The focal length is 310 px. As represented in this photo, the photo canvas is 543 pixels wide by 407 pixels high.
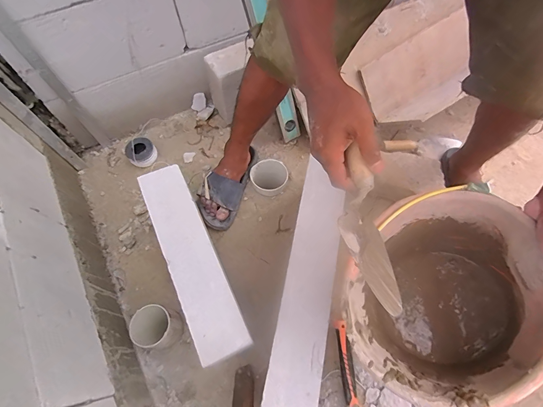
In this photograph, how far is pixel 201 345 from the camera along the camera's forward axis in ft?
1.943

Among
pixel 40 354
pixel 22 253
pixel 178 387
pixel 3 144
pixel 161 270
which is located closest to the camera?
pixel 40 354

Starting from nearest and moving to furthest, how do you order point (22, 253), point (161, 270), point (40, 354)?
1. point (40, 354)
2. point (22, 253)
3. point (161, 270)

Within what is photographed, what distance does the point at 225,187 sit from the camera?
0.903m

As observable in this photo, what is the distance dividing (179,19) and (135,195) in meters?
0.517

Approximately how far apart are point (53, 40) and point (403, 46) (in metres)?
1.008

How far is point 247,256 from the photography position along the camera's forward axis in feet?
2.924

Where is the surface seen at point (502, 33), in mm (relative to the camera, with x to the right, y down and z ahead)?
(392, -287, 512)

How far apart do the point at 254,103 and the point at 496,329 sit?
679mm

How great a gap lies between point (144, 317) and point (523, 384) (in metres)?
0.696

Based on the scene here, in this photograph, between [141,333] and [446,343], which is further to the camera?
[141,333]

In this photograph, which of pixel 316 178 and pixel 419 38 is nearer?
pixel 316 178

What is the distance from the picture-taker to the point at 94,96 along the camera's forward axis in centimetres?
90.0

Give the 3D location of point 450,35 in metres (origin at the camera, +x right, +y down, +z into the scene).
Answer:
(0.622, -0.582, 1.056)

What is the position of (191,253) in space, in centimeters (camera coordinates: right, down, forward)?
(-17.4, 11.0, 68.7)

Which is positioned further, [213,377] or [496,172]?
[496,172]

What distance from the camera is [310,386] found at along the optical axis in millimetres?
559

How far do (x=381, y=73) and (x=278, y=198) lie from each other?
0.555 metres

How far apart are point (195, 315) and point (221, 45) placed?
0.794m

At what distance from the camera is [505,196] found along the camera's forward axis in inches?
38.39

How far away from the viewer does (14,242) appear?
0.531 metres

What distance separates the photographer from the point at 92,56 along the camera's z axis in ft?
2.642

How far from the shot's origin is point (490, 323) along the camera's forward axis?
56.3 centimetres
